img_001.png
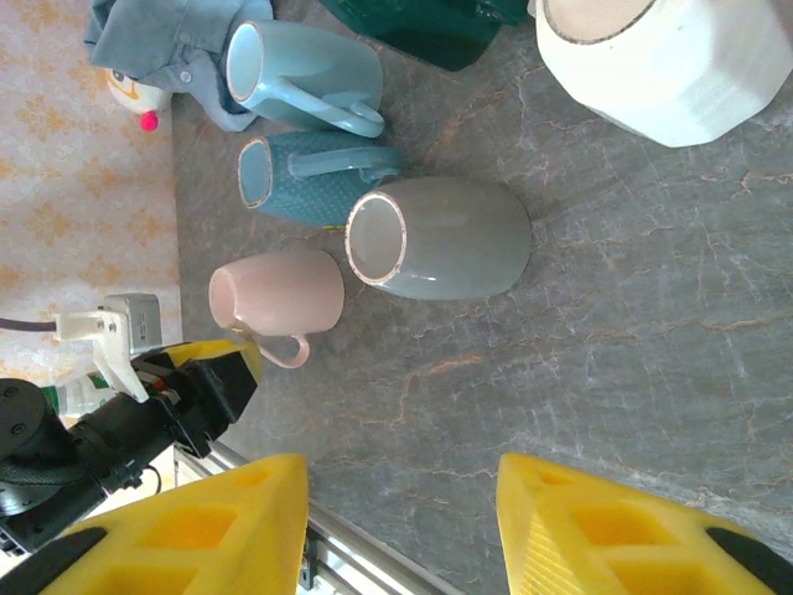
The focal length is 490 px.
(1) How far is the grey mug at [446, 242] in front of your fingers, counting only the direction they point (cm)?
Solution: 18.8 cm.
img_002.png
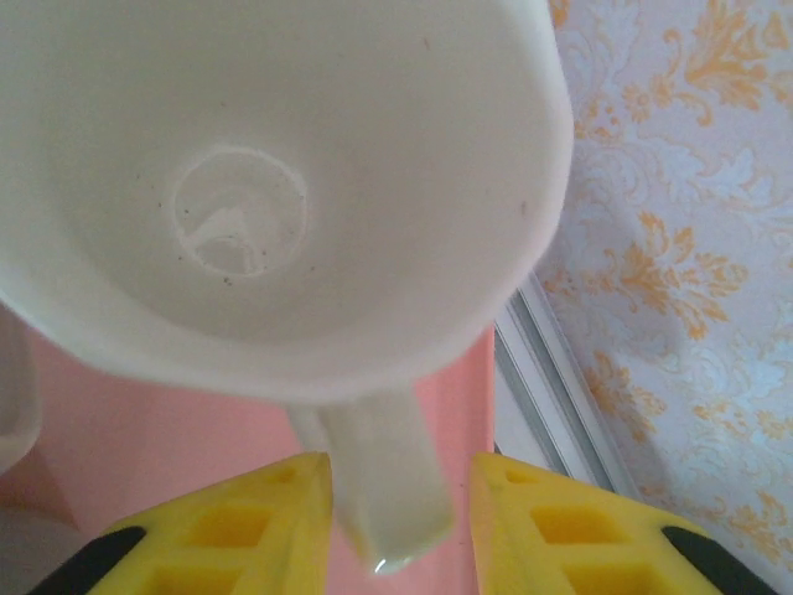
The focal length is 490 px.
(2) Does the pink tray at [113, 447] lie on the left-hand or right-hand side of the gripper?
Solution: Left.
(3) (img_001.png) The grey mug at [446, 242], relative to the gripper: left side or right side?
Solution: Right.
